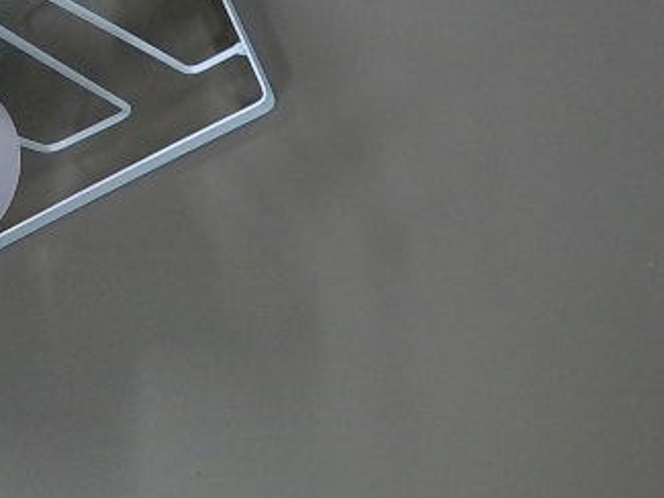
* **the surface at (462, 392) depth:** 39.3 cm.
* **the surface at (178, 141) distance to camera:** 41.2 cm.
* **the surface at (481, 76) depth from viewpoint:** 40.1 cm.
